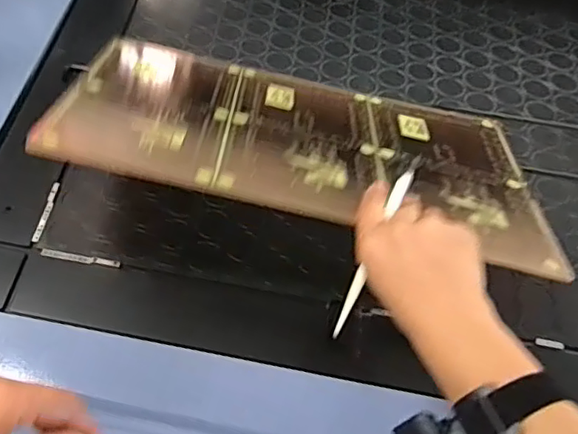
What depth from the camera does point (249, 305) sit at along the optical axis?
557 millimetres

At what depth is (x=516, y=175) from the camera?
2.138 feet

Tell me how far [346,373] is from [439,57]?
0.474 m

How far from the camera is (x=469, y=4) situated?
2.974 feet

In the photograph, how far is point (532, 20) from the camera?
89.4 cm

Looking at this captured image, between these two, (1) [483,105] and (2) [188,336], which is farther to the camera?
(1) [483,105]

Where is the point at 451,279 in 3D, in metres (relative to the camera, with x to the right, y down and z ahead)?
(0.109, 0.045, 0.420)

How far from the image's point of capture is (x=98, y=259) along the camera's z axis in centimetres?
54.9

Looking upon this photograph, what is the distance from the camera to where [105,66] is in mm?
624

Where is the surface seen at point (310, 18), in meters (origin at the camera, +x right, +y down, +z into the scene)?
(0.023, -0.263, 0.838)

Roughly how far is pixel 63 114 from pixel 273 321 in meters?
0.268

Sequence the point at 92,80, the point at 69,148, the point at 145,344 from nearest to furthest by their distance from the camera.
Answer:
the point at 69,148 → the point at 145,344 → the point at 92,80

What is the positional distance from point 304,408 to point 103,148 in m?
0.296

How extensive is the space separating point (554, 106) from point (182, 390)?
569mm

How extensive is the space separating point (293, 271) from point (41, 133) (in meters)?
0.267

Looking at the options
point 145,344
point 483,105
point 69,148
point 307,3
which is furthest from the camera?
point 307,3

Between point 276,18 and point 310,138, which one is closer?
point 310,138

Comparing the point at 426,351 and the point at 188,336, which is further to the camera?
the point at 188,336

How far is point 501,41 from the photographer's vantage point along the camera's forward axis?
851 mm

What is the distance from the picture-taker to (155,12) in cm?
81.7

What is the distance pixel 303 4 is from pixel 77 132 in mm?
471

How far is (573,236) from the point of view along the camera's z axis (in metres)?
0.660

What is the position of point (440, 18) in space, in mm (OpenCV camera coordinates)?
(196, -263, 872)
